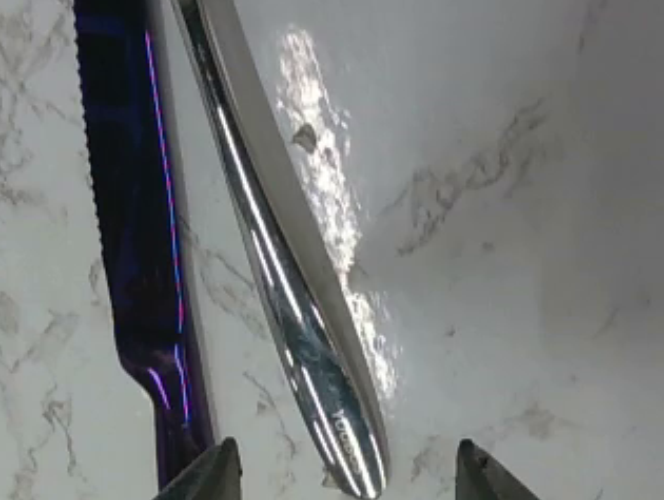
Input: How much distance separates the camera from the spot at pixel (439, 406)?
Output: 7.1 in.
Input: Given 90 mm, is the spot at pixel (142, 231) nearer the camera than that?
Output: No.
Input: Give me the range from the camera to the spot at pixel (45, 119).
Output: 7.2 in.
